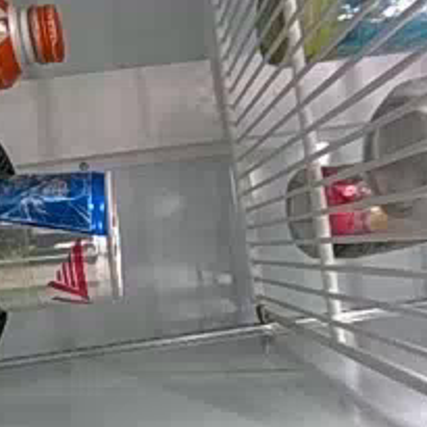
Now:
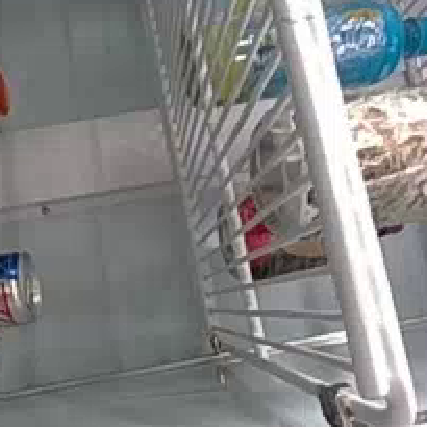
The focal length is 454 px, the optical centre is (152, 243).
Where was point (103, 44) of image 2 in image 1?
out of view
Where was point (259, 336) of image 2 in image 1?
[338, 319]
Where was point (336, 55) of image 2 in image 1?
out of view
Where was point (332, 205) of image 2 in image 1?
out of view
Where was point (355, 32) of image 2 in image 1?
out of view
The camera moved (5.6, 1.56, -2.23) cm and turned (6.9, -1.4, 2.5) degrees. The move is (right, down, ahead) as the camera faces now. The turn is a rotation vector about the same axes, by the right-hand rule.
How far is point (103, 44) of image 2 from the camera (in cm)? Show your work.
Match in image 1: out of view, so can't triangulate
Depth by eye ≈ 52.6 cm
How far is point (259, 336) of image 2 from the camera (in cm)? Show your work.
Match in image 1: (338, 319)
Lens distortion: small
Corrected for the turn = (338, 319) rotated by (-6.9, 1.4, -2.5) degrees = (361, 369)
Disparity in x = 361 - 259 = 102 px
Pixels from centre = 361 - 152 = 209 px
Depth = (focal length · move right - pixels from centre · move ahead) / disparity = (454 · 5.6 - 209 · (-2.23)) / 102 = (2542.4 - (-466.07)) / 102 = 3008.47 / 102 = 29.5 cm
